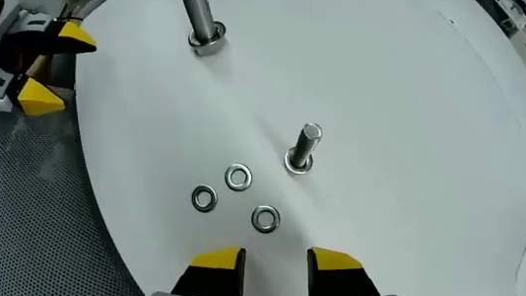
width of the washer at column 265, row 228:
20 millimetres
the washer at column 265, row 228 distance to camera:
138 millimetres
